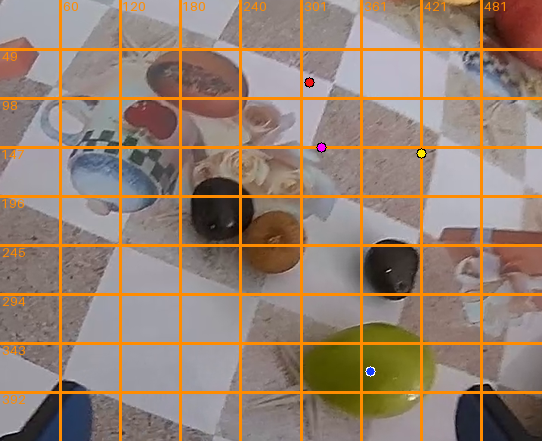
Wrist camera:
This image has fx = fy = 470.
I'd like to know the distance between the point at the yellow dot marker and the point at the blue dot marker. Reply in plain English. Best guess: 12.8 centimeters.
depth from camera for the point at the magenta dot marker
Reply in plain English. About 23.0 centimeters.
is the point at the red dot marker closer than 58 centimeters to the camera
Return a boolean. true
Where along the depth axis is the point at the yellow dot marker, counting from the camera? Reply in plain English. Maybe 24.2 centimeters.
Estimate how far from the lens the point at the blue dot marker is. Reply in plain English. I'd say 16.7 centimeters.
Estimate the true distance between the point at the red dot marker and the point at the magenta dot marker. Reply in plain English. Roughly 3.9 centimeters in a straight line.
